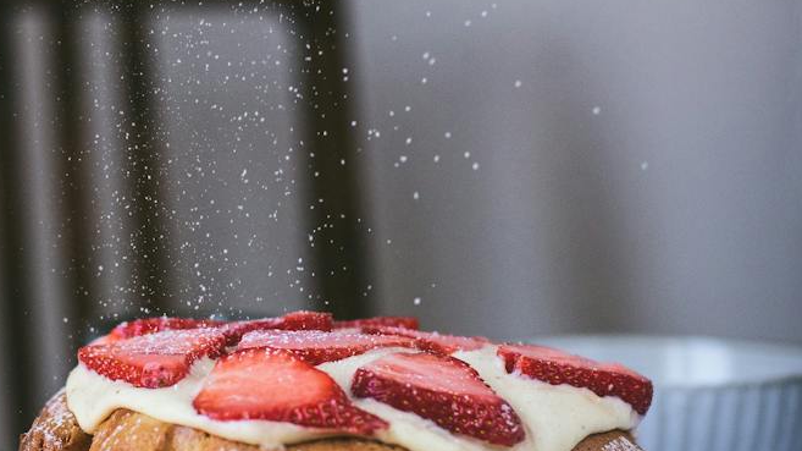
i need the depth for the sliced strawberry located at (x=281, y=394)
679 mm
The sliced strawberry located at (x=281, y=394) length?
52 mm
